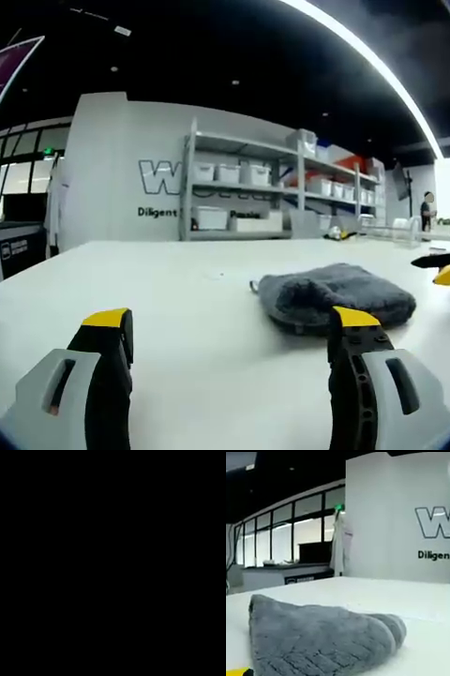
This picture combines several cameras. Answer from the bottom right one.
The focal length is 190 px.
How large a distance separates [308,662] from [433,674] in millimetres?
141

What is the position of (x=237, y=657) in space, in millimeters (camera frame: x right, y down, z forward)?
(-148, 126, 220)

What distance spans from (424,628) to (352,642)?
19.4 cm

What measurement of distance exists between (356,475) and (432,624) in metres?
3.060

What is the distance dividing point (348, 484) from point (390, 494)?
0.734 meters

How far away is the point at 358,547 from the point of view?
2.942m

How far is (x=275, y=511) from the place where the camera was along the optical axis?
532.9cm

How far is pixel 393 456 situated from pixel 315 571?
2.264 metres

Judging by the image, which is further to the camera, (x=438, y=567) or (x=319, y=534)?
(x=319, y=534)

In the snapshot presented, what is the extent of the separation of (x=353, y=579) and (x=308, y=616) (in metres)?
0.893

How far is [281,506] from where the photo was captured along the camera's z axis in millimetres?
5111

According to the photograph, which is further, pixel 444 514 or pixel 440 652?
pixel 444 514

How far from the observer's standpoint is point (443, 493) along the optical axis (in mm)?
2285

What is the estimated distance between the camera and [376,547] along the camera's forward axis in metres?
2.825

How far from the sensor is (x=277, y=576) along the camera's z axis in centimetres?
239.5

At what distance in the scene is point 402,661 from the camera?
20.9cm

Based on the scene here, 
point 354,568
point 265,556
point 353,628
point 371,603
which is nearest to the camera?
point 353,628

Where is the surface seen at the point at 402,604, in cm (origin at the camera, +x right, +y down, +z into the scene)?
(18.0, 11.3, 50.7)

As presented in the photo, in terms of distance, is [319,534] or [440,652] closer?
[440,652]

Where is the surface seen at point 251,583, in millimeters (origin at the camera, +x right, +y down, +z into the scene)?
(-1395, 283, 2835)

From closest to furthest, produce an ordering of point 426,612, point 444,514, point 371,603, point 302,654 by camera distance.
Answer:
point 302,654
point 426,612
point 371,603
point 444,514

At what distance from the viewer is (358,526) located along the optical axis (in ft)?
9.644

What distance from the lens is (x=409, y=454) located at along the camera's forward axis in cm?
253.2
